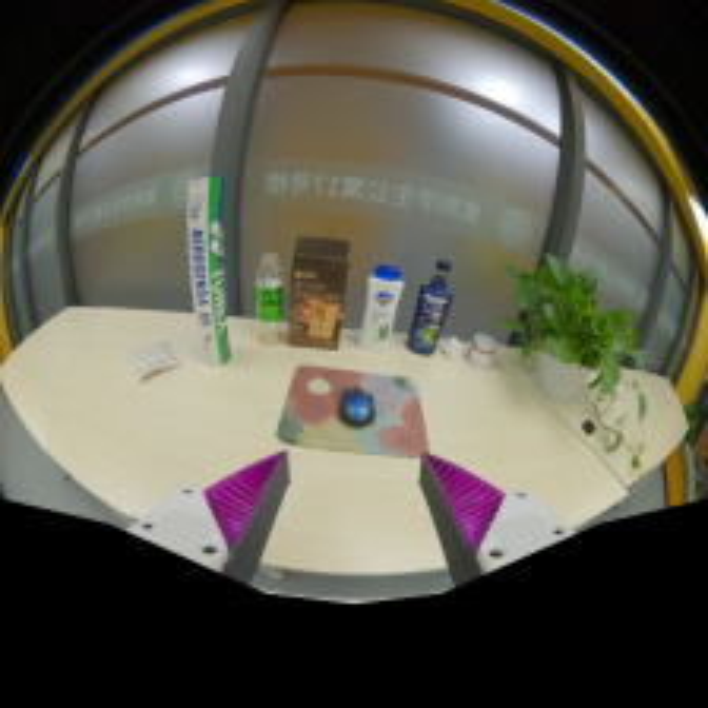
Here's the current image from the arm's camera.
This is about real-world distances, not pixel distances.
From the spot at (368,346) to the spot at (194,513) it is 59.5 cm.
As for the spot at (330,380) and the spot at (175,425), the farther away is the spot at (330,380).
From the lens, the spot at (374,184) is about 62.3 cm away.
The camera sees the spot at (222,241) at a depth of 65.0 cm.
